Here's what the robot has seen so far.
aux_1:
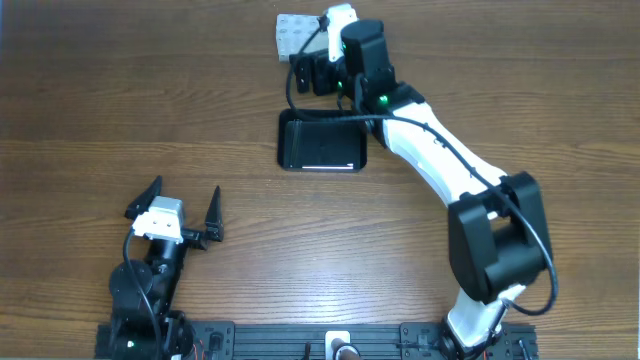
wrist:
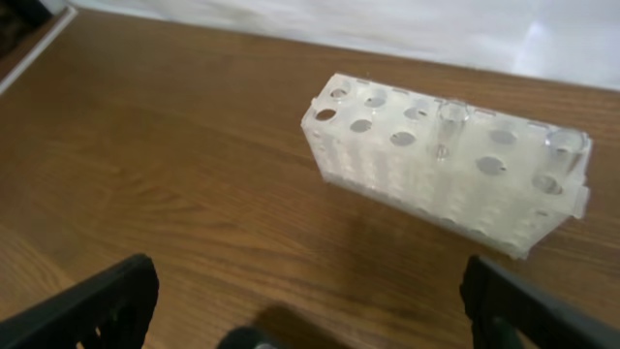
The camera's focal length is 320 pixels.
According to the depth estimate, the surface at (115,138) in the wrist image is 43.2cm from the camera.
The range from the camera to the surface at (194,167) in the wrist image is 37.1cm.
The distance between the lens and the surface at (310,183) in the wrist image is 32.3cm.
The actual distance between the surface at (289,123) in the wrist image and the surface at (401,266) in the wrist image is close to 20.1cm.
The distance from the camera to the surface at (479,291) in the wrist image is 8.5cm.
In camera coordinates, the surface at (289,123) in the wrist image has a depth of 37.1cm.
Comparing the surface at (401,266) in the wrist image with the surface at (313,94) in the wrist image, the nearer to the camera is the surface at (401,266) in the wrist image.
